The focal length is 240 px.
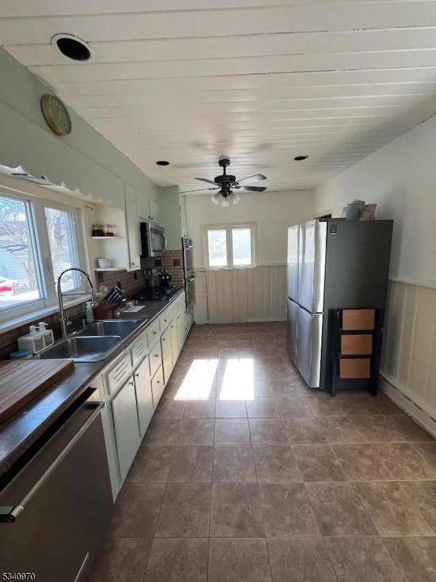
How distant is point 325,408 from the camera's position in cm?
229

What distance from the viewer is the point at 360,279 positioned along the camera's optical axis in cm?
235

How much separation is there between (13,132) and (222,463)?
2.30 metres

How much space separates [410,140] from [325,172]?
1.38 m

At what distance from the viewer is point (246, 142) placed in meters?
2.37

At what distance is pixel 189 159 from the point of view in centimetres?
279

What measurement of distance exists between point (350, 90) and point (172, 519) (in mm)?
2835

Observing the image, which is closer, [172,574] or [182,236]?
[172,574]

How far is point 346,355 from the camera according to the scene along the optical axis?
2.39 meters

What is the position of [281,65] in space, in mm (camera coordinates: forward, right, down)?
(1349, 347, -1241)

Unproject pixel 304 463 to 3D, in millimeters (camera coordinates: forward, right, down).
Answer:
(1709, 602, 1201)

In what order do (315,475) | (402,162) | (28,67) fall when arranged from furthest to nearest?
(402,162), (315,475), (28,67)

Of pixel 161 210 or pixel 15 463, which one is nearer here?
pixel 15 463

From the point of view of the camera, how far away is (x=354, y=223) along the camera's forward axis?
7.36 feet

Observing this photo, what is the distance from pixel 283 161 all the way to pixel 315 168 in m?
0.60

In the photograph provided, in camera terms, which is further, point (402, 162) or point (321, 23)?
point (402, 162)

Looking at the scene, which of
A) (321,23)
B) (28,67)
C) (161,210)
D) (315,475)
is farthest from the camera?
(161,210)

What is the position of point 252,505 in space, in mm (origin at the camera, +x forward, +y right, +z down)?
(1439, 202, 1260)

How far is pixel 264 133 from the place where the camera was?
7.21 ft

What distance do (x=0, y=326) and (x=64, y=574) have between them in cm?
116

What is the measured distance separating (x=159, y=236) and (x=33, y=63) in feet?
7.54

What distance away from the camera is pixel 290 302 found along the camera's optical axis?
3094 mm

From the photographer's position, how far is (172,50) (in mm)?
1211
